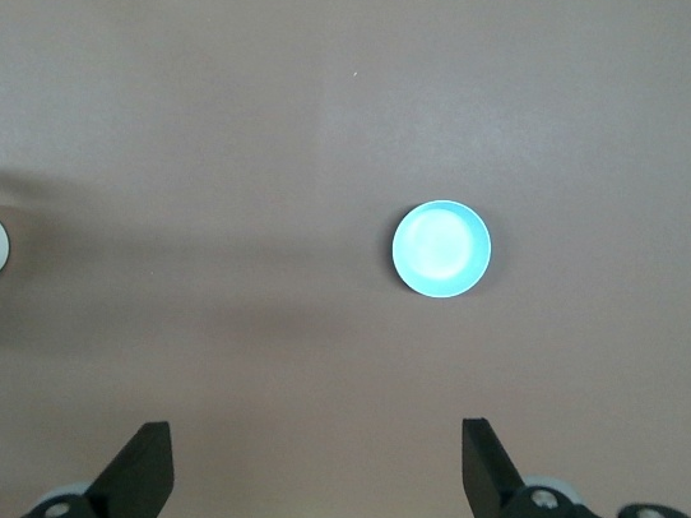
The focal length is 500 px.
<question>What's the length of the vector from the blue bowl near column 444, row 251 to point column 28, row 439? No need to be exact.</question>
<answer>64 centimetres</answer>
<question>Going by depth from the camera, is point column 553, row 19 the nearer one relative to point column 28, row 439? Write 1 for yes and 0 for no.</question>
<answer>1</answer>
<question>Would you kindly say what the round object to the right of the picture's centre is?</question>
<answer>A light blue bowl</answer>
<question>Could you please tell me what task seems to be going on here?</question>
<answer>Unclear, perhaps approaching a bowl</answer>
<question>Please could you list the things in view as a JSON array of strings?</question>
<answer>["light blue bowl", "partly visible pale rounded object", "two black gripper fingers", "plain greyish-brown surface"]</answer>
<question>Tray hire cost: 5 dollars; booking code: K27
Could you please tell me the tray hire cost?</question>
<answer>The tray hire cost is 5 dollars.</answer>
